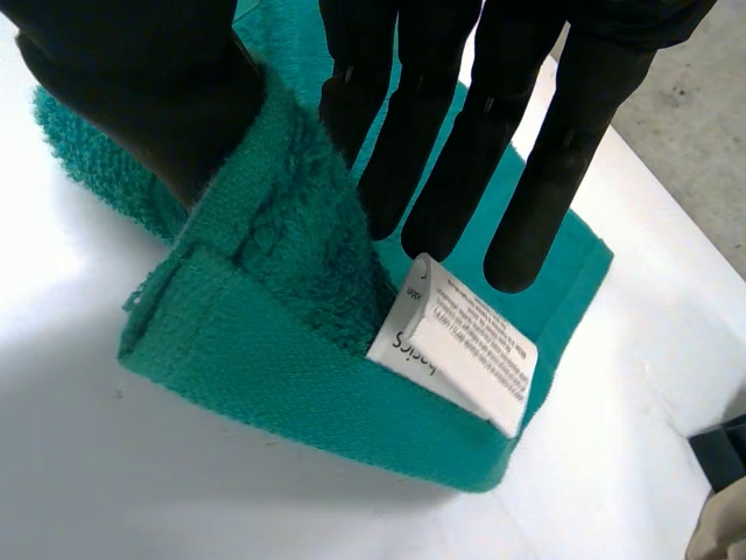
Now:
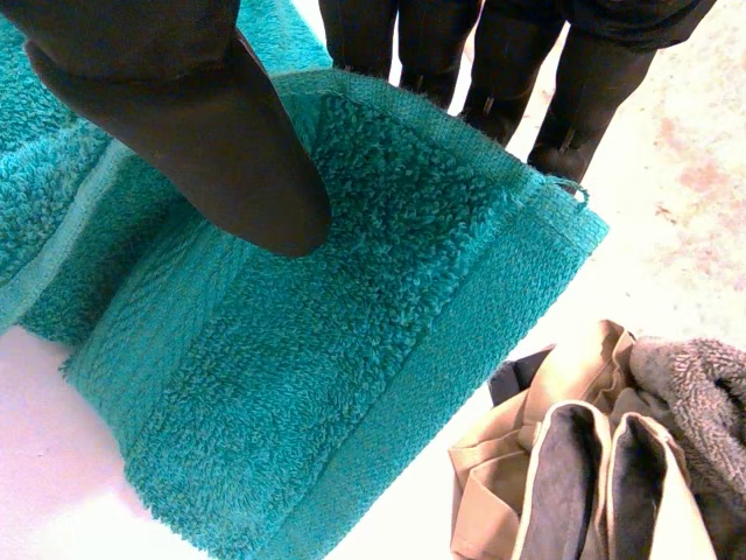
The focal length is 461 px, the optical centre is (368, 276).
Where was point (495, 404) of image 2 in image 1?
[718, 485]
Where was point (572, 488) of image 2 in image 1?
out of view
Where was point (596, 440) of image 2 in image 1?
out of view
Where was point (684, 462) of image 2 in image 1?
out of view
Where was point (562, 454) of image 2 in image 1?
out of view
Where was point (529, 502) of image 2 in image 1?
out of view
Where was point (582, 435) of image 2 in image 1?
out of view
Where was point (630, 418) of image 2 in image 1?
out of view
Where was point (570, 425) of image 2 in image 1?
out of view
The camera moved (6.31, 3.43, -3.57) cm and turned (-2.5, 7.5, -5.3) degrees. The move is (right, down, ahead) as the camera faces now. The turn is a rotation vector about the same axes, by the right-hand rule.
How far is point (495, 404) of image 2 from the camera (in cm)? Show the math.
In image 1: (718, 485)
Lens distortion: small
With the camera's turn undone = (718, 485) rotated by (2.5, -7.5, 5.3) degrees = (609, 471)
Disparity in x = 609 - 495 = 114 px
Pixels from centre = 609 - 368 = 241 px
Depth = (focal length * move right - pixels from centre * move ahead) / disparity = (461 * 6.31 - 241 * (-3.57)) / 114 = (2908.91 - (-860.37)) / 114 = 3769.28 / 114 = 33.1 cm
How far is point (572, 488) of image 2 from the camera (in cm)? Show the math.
In image 1: out of view, so can't triangulate
Depth ~ 23.3 cm
